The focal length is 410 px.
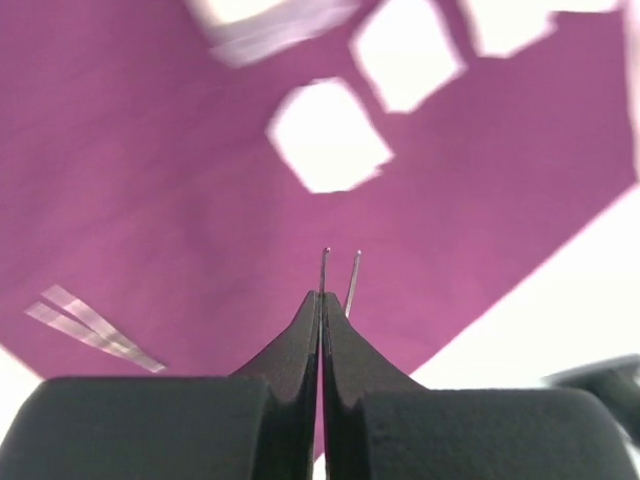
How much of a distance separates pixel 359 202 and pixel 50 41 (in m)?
0.226

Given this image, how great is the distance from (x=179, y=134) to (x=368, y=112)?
13.9 cm

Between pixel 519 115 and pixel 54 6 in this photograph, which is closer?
pixel 54 6

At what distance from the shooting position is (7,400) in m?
0.277

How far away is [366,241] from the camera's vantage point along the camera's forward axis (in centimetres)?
35.1

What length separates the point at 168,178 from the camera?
271mm

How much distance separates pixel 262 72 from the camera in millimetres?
272

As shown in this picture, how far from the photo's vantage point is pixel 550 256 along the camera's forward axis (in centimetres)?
45.9

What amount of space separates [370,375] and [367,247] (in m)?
0.322

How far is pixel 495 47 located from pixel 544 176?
14.8cm

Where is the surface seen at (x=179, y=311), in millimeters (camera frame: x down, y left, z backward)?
(53, 104, -304)

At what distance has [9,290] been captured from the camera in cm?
25.5

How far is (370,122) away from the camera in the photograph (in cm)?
31.5

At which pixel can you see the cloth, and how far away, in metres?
(138, 195), 0.266 metres

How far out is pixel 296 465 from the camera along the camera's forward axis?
62 mm

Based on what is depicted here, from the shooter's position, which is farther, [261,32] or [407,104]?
[407,104]

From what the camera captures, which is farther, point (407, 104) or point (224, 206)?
point (407, 104)

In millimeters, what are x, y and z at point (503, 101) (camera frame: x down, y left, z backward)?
(-123, -163, -359)
